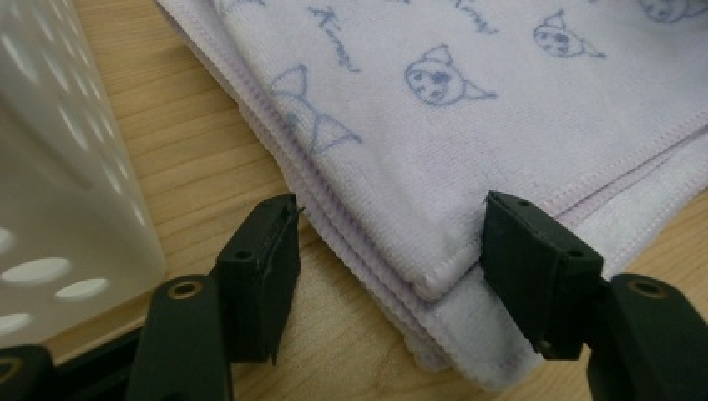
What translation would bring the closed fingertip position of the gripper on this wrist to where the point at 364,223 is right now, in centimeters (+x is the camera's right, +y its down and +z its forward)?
(-0.7, -0.3, -3.4)

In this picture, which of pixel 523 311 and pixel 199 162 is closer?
pixel 523 311

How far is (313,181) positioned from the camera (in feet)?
0.289

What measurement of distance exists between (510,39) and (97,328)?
0.162 metres

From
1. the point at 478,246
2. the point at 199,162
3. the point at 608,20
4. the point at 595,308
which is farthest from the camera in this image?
the point at 608,20

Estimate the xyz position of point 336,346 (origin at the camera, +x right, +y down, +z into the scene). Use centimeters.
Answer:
(-0.5, 4.0, 10.0)

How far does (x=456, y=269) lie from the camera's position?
0.266 feet

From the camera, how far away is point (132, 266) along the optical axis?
3.35 inches

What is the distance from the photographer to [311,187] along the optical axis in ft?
0.291

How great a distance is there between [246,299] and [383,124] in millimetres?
56

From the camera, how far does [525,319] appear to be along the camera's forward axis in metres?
0.073

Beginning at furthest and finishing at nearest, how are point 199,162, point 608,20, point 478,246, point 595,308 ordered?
1. point 608,20
2. point 199,162
3. point 478,246
4. point 595,308

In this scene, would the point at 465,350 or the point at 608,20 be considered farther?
the point at 608,20

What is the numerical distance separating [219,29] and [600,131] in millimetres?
125

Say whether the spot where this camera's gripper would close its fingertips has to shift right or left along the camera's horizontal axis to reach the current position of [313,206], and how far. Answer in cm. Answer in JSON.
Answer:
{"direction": "left", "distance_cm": 2.0}

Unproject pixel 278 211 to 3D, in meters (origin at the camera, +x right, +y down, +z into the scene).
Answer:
(-0.017, 0.002, 0.083)

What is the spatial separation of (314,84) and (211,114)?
0.172 ft

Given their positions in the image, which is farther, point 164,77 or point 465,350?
point 164,77

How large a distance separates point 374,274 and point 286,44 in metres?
0.068

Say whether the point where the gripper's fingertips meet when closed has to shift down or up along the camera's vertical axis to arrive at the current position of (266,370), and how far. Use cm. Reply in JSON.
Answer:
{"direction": "down", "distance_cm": 3.7}

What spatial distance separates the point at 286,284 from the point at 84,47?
4.44 inches

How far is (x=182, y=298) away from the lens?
6.1cm

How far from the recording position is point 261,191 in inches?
4.74

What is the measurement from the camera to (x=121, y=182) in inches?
3.30

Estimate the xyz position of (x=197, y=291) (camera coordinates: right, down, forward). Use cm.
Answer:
(-2.7, 1.6, 6.3)

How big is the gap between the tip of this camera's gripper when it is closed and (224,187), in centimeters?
5.4

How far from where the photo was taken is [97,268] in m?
0.077
